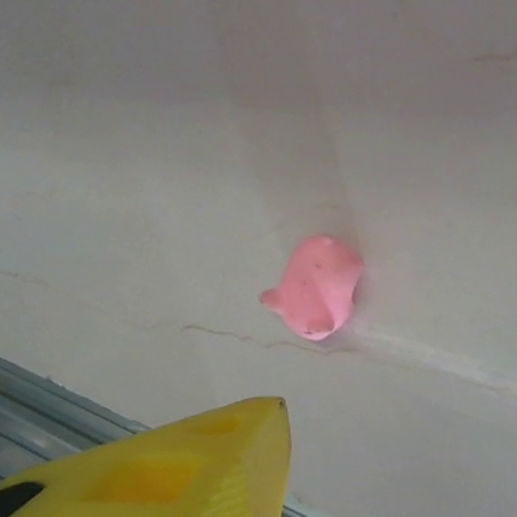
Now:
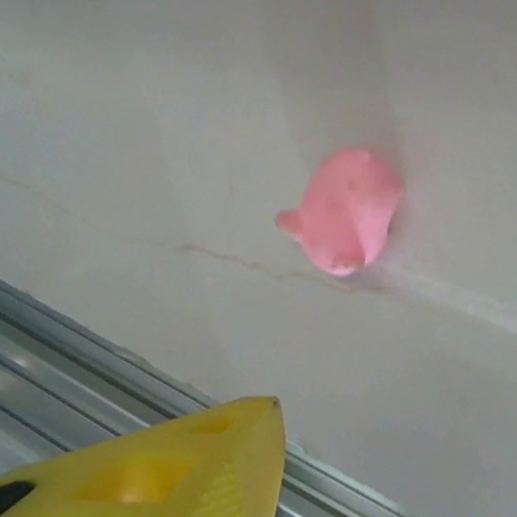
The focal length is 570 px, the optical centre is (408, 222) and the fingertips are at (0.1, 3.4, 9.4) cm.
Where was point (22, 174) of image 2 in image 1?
[45, 274]
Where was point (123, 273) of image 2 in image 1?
[134, 355]
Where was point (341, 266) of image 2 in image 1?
[315, 331]
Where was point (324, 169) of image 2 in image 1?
[296, 254]
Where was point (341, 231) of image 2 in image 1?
[312, 302]
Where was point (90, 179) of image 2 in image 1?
[104, 275]
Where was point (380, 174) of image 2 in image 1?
[341, 255]
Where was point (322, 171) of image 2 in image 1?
[295, 256]
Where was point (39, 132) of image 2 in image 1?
[60, 238]
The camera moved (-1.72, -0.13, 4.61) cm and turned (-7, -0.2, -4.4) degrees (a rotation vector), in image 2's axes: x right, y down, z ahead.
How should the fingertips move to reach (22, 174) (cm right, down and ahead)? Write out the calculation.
Same point in image 1: (45, 274)
Lens distortion: small
Without the rotation = (45, 274) rotated by (7, 0.2, 4.4) degrees = (48, 176)
Disparity in x = 48 - 22 = 26 px
Pixels from centre = 48 - 408 = -360 px
Depth = (focal length · move right - pixels from centre · move ahead) / disparity = (570 · (-1.72) - (-360) · 4.61) / 26 = (-980.4 - (-1659.6)) / 26 = 679.2 / 26 = 26.1 cm
Right of the camera ≈ -17.9 cm
Down from the camera ≈ -2.3 cm
Offset = (right, down, depth) - fingertips = (-17.9, -2.3, 26.1) - (0.1, 3.4, 9.4) = (-18.0, -5.7, 16.7) cm
Would closing now pinch that exact spot? no
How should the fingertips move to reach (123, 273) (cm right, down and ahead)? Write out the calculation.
Same point in image 1: (134, 355)
Lens distortion: small, but there's too little parallax to triangulate reliably
Depth by eye ≈ 25.6 cm
Right of the camera = (x - centre x) · depth / focal length = (123 - 408) · 25.6 / 570 = -12.8 cm
Down from the camera = (y - centre y) · depth / focal length = (273 - 222) · 25.6 / 570 = 2.3 cm
Offset = (right, down, depth) - fingertips = (-12.8, 2.3, 25.6) - (0.1, 3.4, 9.4) = (-12.9, -1.1, 16.2) cm
Would closing now pinch that exact spot? no
